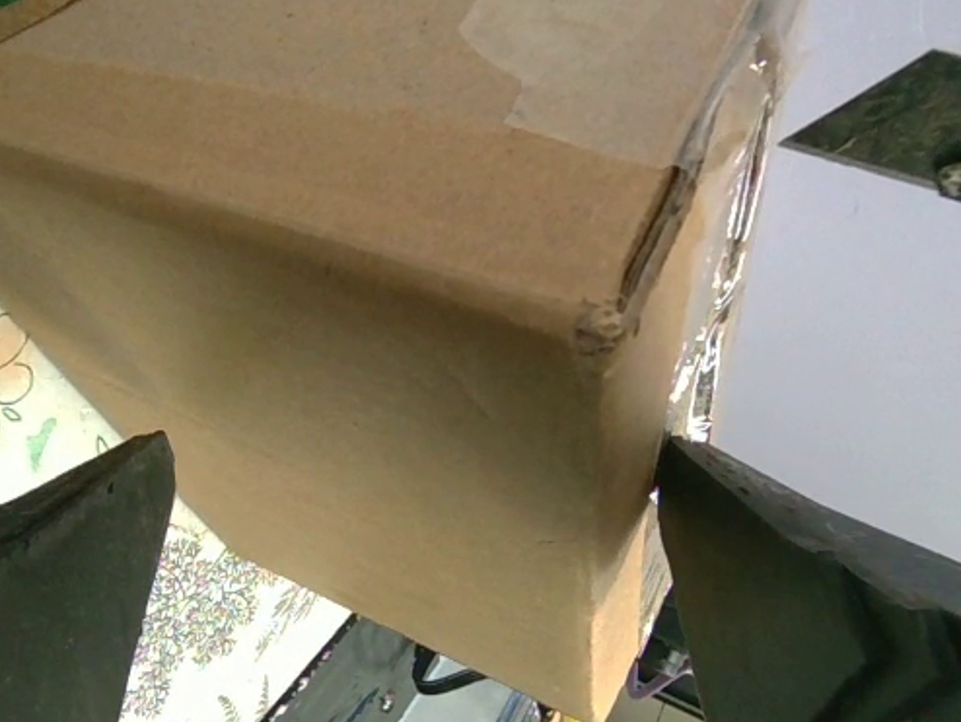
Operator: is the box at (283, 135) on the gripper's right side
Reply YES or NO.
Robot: NO
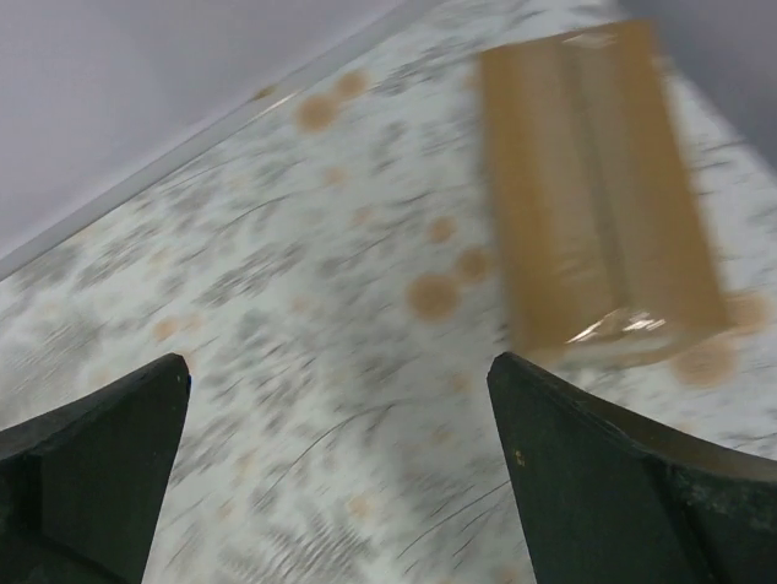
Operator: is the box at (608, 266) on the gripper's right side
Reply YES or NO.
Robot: YES
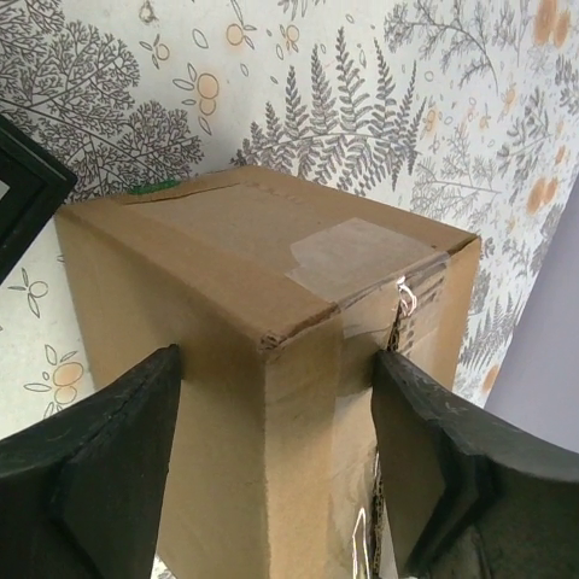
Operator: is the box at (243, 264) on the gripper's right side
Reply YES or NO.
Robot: NO
